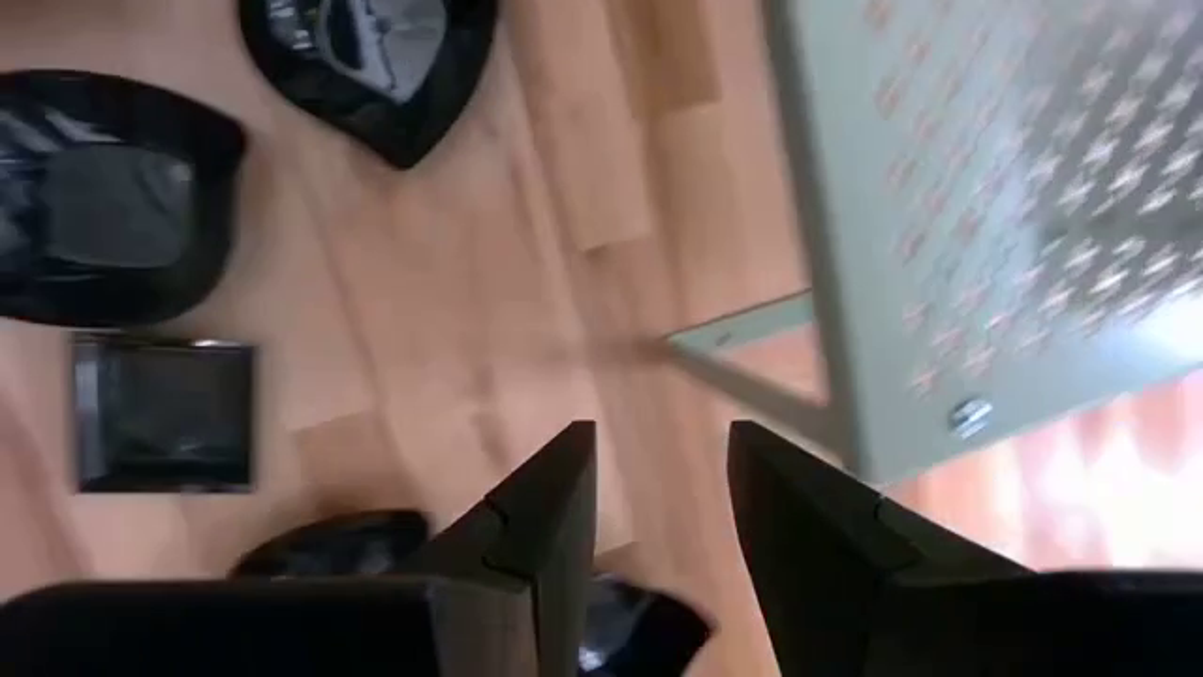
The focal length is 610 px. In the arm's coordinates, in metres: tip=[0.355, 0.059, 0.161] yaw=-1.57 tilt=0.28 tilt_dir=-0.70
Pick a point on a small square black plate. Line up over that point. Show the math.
Small square black plate: pixel (164, 392)
Spot straight below the gripper: (567, 327)
Error right in the image ≈ -0.160 m
Error up in the image ≈ -0.021 m
Image right, in the arm's axes = (cos(yaw), sin(yaw)) = (cos(-1.57), sin(-1.57)) = (0.001, -1.000)
Image up, in the arm's axes = (-sin(yaw), cos(yaw)) = (1.000, 0.001)
Move = error right * image right + error up * image up = -0.160 * (0.001, -1.000) + (-0.021) * (1.000, 0.001) = (-0.021, 0.160) m
New position = tip + move = (0.355, 0.059) + (-0.021, 0.160) = (0.334, 0.219) m
Length of the move = sqrt((-0.021)^2 + 0.160^2) = 0.161 m
Lined up to begin with (within 0.02 m)? 0.161 >= 0.02, so no
